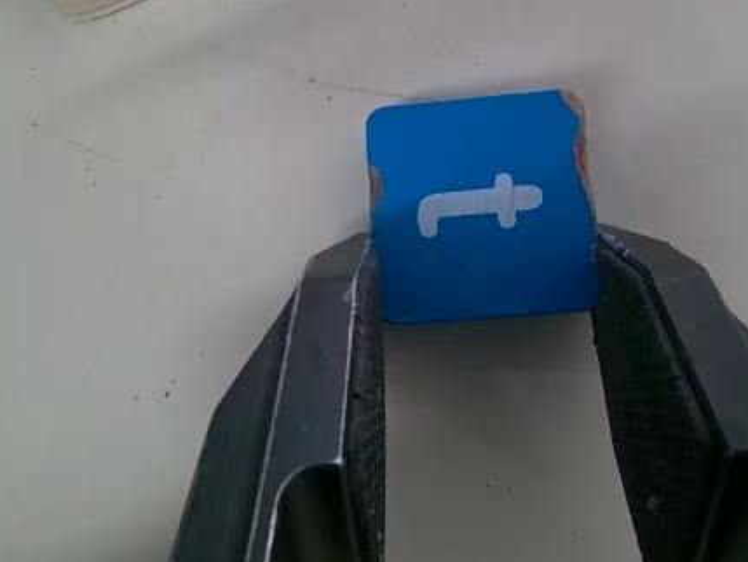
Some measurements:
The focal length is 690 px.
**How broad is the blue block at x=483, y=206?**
About 29 mm.

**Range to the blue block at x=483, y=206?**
The camera is 93 mm from the blue block at x=483, y=206.

